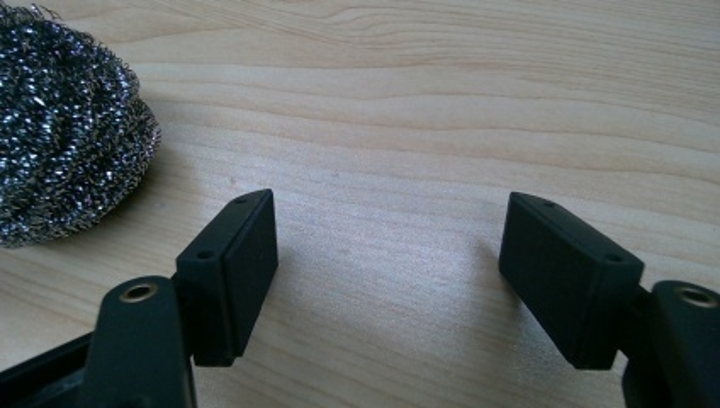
camera to the spot at pixel 270,109 distance pls
Report lengths in cm.
Answer: 13.3
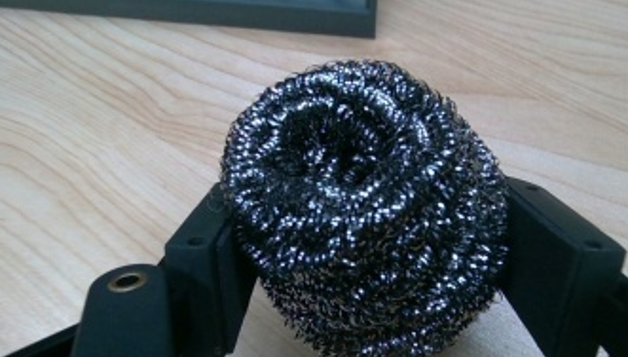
camera to the steel wool scrubber at 363,209 distance pls
Report lengths in cm.
Answer: 6.6
